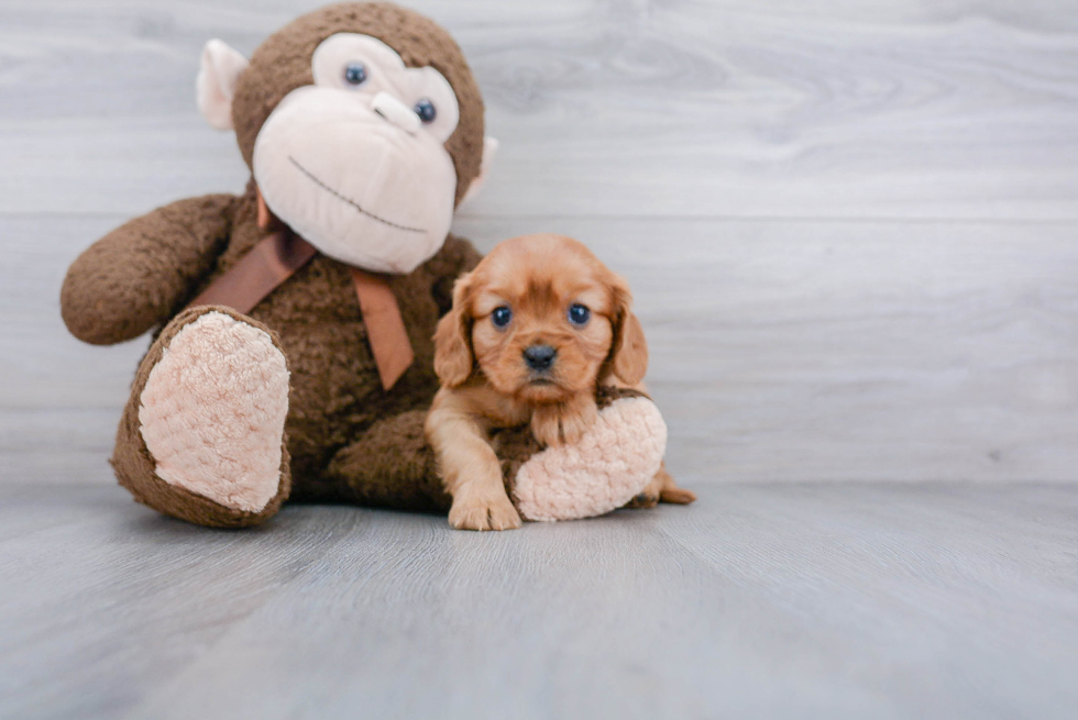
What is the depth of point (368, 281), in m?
0.61
